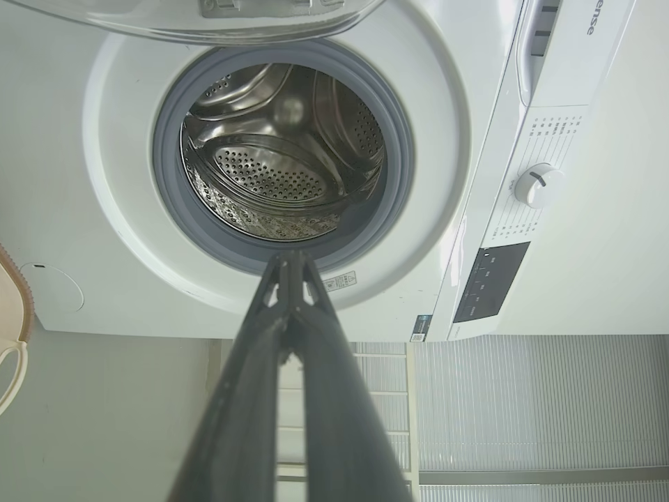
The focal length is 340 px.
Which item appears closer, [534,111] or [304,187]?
[534,111]

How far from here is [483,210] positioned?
0.488m

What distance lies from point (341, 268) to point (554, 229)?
0.341 m

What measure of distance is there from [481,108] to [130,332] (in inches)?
25.29

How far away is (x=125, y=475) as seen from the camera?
0.917m

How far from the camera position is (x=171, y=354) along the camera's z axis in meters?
1.212

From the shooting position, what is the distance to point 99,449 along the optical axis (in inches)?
31.28

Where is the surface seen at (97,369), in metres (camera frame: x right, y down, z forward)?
(-0.580, 0.292, 0.784)

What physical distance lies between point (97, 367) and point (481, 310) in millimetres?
866

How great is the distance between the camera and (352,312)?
1.870 feet

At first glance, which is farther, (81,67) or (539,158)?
(539,158)

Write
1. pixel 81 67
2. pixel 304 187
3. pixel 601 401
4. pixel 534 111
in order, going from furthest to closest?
pixel 601 401, pixel 304 187, pixel 534 111, pixel 81 67

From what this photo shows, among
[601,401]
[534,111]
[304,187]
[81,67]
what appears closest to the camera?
[81,67]

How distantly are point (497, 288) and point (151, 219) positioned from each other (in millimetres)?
552

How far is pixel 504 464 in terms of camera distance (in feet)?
6.001

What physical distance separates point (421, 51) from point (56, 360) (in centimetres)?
84.5

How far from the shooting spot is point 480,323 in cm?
62.8

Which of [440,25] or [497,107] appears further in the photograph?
[497,107]

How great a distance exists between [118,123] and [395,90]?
1.112 ft

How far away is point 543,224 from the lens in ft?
1.710

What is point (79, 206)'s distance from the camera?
43.8 centimetres

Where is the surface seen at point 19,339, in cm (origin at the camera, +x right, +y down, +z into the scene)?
(-40.4, 11.6, 39.5)

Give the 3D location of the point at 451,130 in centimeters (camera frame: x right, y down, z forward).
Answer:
(14.1, -14.6, 42.4)
